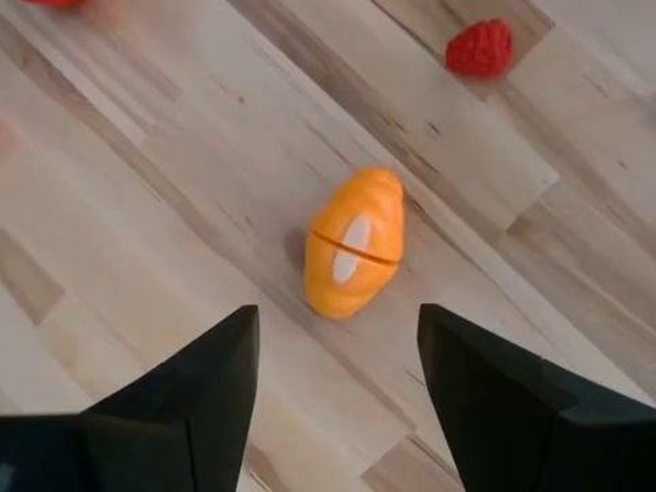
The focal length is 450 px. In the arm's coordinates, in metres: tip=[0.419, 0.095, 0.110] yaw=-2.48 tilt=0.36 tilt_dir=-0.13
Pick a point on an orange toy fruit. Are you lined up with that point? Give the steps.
Orange toy fruit: pixel (356, 245)
Going straight down, the gripper lands at: (378, 270)
Error right in the picture ≈ -0.009 m
Error up in the picture ≈ 0.012 m
Picture right, in the arm's axes = (cos(yaw), sin(yaw)) = (cos(-2.48), sin(-2.48)) = (-0.789, -0.614)
Picture up, in the arm's axes = (-sin(yaw), cos(yaw)) = (0.614, -0.789)
Move = error right × picture right + error up × picture up = -0.009 × (-0.789, -0.614) + 0.012 × (0.614, -0.789) = (0.014, -0.004) m
New position = tip + move = (0.419, 0.095) + (0.014, -0.004) = (0.433, 0.091) m
Distance to move = √(0.014² + (-0.004)²) = 0.015 m
Lined up (within 0.02 m)? 0.015 < 0.02, so yes
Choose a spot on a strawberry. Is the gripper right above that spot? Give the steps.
Strawberry: pixel (479, 49)
Going straight down, the gripper lands at: (378, 270)
Error right in the picture ≈ 0.038 m
Error up in the picture ≈ 0.093 m
Picture right, in the arm's axes = (cos(yaw), sin(yaw)) = (cos(-2.48), sin(-2.48)) = (-0.789, -0.614)
Picture up, in the arm's axes = (-sin(yaw), cos(yaw)) = (0.614, -0.789)
Move = error right × picture right + error up × picture up = 0.038 × (-0.789, -0.614) + 0.093 × (0.614, -0.789) = (0.027, -0.097) m
New position = tip + move = (0.419, 0.095) + (0.027, -0.097) = (0.446, -0.002) m
Distance to move = √(0.027² + (-0.097)²) = 0.101 m
Lined up (within 0.02 m)? 0.101 ≥ 0.02, so no
